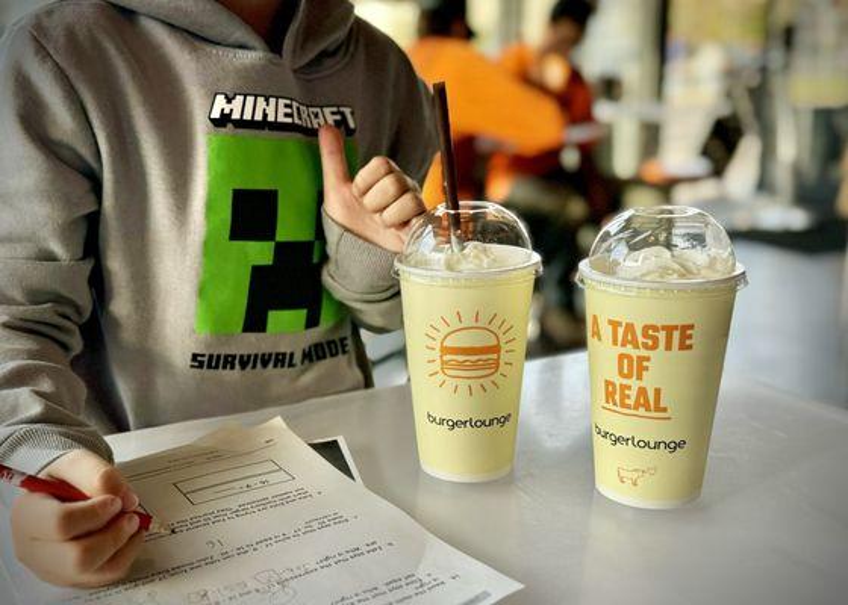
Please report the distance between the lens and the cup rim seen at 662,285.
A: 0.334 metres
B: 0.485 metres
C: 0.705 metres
C

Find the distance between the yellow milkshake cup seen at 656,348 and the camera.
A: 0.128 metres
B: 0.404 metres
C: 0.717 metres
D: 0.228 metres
C

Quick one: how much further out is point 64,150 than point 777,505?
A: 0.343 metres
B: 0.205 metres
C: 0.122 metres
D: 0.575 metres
C

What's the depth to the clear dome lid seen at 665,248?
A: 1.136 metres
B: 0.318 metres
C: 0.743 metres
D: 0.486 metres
C

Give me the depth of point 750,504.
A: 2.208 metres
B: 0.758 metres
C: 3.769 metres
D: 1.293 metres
B

